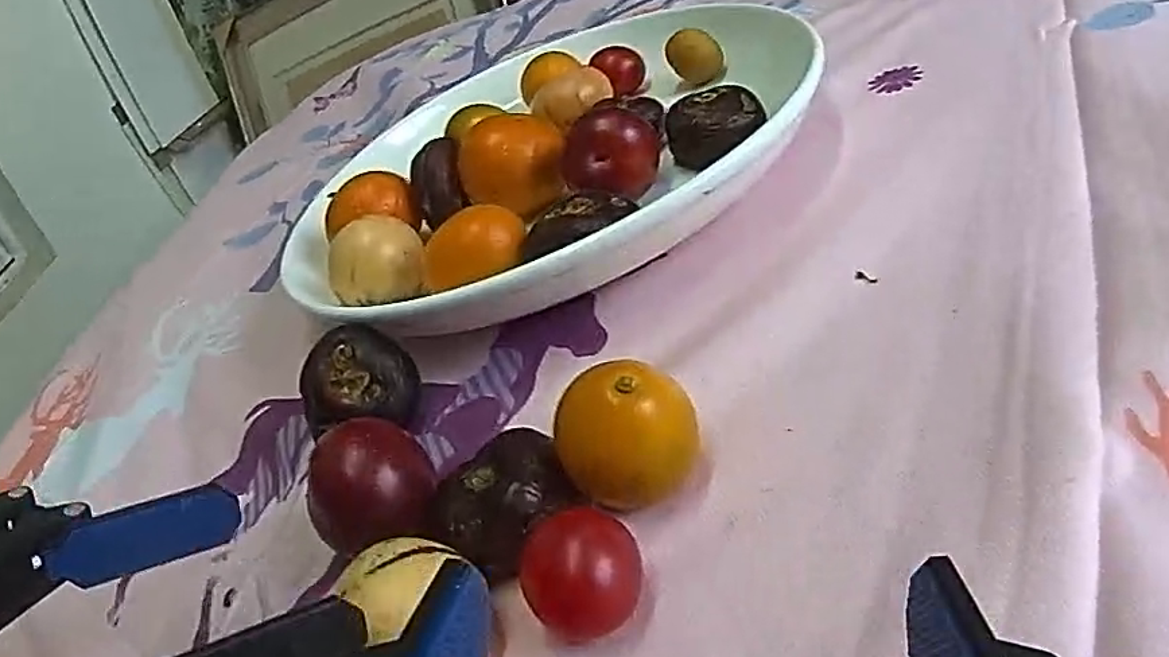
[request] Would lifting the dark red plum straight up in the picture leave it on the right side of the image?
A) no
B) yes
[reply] A
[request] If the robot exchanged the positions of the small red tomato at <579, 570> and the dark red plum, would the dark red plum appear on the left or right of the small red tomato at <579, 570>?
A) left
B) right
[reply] B
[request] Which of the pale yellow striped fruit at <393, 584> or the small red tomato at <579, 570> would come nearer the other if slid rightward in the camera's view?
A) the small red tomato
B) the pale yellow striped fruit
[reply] B
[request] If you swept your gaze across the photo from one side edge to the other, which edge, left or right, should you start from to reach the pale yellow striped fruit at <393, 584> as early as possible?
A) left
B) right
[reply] A
